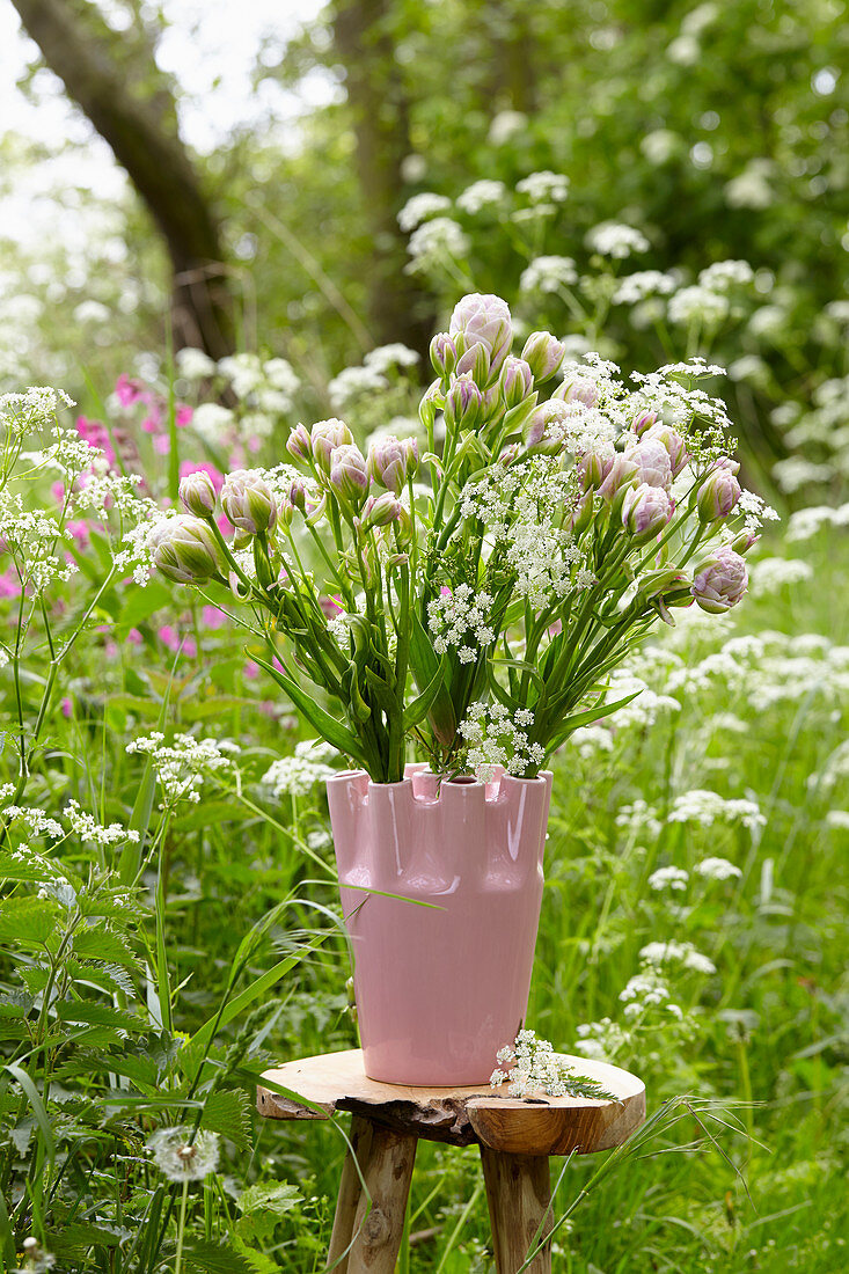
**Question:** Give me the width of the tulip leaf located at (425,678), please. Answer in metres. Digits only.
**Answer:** 0.02

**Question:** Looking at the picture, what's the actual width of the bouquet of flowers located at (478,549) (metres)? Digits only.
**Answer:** 0.35

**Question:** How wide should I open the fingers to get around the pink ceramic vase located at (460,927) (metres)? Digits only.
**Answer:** 0.13

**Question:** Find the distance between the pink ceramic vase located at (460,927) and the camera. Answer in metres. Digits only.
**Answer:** 1.22

